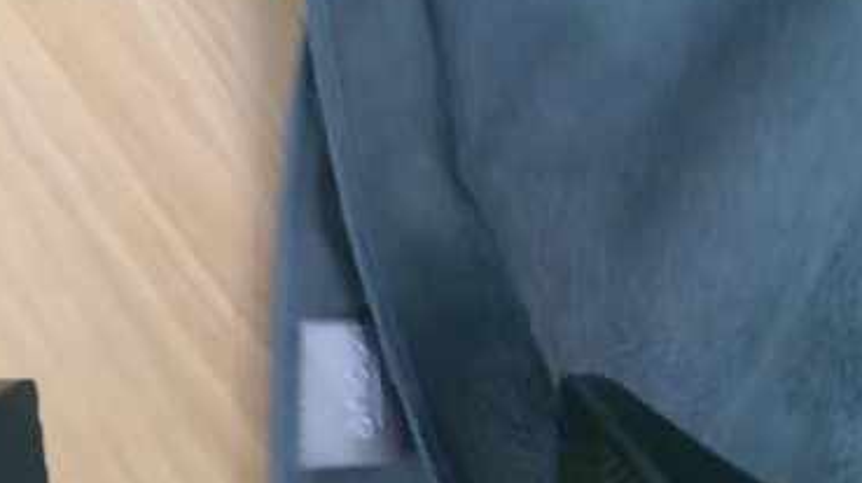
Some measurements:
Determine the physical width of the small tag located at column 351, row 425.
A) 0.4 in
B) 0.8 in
B
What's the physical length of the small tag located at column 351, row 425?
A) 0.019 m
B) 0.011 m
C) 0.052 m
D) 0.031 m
D
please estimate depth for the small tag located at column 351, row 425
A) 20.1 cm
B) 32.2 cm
A
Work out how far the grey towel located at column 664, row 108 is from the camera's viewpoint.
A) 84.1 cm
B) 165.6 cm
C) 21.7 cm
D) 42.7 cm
C
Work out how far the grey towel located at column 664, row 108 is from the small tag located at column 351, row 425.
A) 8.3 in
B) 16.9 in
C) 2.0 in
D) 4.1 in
D
